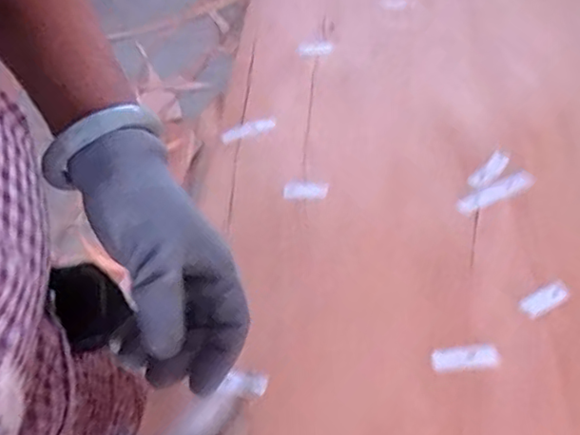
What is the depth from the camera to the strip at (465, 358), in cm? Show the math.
Opposite edges: (430, 360), (499, 355)
Physical size parallel to the image plane ≈ 4.7 cm
Size in the image = √((499 − 430)² + (360 − 355)²) = 69 px
Focal length ≈ 610 px
Distance = focal length × physical size / size in the image = 610 × 4.7 / 69 = 41.6 cm
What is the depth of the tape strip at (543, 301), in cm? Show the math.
Opposite edges: (522, 312), (565, 285)
Physical size parallel to the image plane ≈ 3.6 cm
Size in the image = √((565 − 522)² + (312 − 285)²) = 51 px
Distance = focal length × physical size / size in the image = 610 × 3.6 / 51 = 43.1 cm
